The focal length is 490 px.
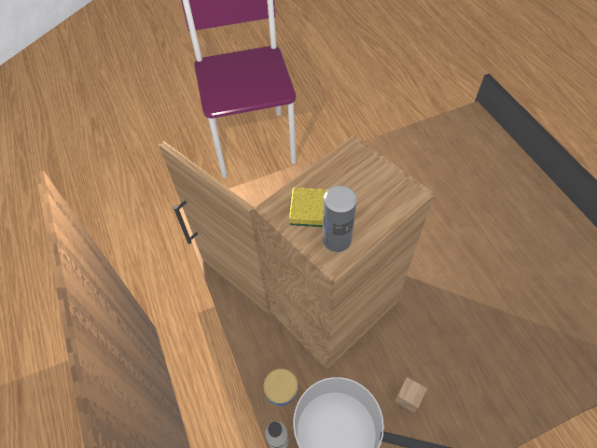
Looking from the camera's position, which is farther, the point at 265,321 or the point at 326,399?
the point at 265,321

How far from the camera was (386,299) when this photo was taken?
123.5 centimetres

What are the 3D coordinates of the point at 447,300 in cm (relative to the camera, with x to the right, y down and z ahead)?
(41.5, 21.2, 135.9)

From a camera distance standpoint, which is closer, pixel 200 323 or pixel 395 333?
pixel 395 333

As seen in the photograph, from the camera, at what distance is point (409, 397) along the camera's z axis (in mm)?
1166

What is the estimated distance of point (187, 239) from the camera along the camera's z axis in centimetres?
126.3

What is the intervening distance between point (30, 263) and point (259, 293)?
62.99 inches

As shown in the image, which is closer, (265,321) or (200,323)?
(265,321)

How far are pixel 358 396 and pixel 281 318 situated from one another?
0.28 meters

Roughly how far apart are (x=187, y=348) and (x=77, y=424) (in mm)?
499

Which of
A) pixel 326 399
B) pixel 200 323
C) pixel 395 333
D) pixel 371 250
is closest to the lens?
pixel 371 250

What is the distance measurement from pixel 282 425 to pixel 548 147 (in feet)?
3.85

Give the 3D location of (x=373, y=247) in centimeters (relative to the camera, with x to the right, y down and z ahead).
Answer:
(13.6, 4.3, 88.3)

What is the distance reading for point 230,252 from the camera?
3.930ft

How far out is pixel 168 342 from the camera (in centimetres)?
210.6

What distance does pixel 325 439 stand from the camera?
1.16 meters

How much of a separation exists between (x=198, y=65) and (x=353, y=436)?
189.6 cm

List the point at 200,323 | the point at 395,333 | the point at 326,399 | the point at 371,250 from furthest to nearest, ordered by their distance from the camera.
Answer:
the point at 200,323, the point at 395,333, the point at 326,399, the point at 371,250

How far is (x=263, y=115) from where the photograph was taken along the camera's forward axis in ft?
9.37

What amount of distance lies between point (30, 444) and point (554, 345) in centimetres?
189.7

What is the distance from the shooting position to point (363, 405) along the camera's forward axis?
1.21m

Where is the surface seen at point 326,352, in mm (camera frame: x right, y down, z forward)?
(65, 306, 1161)

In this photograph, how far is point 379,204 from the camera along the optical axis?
93.5cm
